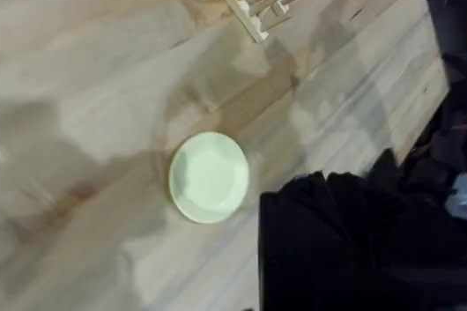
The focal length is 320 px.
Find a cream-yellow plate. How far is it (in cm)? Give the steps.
Pixel: (208, 175)
Edge pixels: (208, 132), (208, 223)
Size in pixels = 223 - 132 = 91 px
Real size ≈ 11.5 cm
Distance = focal length × real size / size in pixels = 320 × 11.5 / 91 = 40.4 cm
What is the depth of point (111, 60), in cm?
33.8
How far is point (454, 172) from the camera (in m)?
0.54
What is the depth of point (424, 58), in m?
0.82
